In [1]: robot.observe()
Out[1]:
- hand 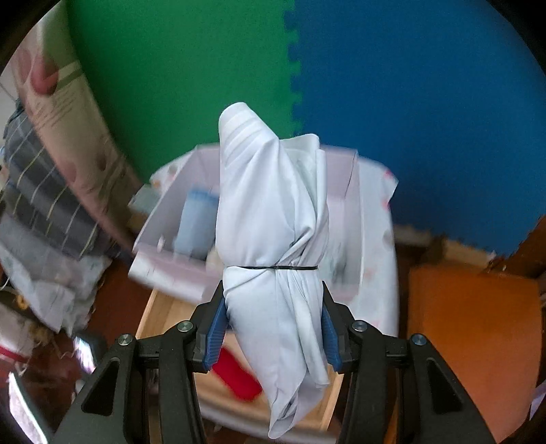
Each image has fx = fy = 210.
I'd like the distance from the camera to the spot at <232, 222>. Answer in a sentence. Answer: The distance from the camera to the spot at <232, 222> is 0.098 m.
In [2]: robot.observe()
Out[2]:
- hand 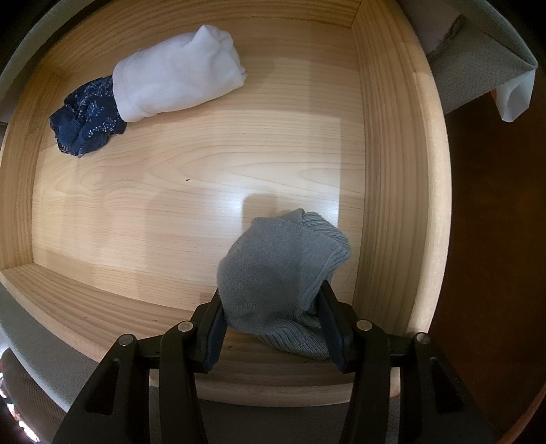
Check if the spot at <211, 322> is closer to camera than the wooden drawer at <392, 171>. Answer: yes
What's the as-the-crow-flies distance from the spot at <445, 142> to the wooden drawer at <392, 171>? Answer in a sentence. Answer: distance from the spot at <445, 142> to the wooden drawer at <392, 171> is roughly 0.043 m
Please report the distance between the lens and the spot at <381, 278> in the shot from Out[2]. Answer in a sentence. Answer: The range from the camera to the spot at <381, 278> in the shot from Out[2] is 0.116 m.
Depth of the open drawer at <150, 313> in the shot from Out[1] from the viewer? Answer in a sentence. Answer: The distance between the camera and the open drawer at <150, 313> in the shot from Out[1] comes out to 0.272 m.
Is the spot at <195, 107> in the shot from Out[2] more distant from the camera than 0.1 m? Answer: yes
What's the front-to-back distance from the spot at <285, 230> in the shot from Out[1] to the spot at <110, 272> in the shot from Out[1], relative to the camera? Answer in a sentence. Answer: From the viewpoint, the spot at <110, 272> in the shot from Out[1] is farther than the spot at <285, 230> in the shot from Out[1] by approximately 0.765 m.
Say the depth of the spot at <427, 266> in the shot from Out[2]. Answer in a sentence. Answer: The camera depth at the spot at <427, 266> in the shot from Out[2] is 0.073 m.
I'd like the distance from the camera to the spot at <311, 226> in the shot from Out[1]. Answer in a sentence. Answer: The estimated depth of the spot at <311, 226> in the shot from Out[1] from the camera is 0.094 m.
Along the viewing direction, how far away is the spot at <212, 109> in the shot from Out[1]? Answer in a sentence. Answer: The spot at <212, 109> in the shot from Out[1] is at a depth of 0.491 m.
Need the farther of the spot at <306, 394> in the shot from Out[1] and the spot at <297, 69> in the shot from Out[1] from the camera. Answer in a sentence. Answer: As for the spot at <306, 394> in the shot from Out[1] and the spot at <297, 69> in the shot from Out[1], the farther away is the spot at <297, 69> in the shot from Out[1].
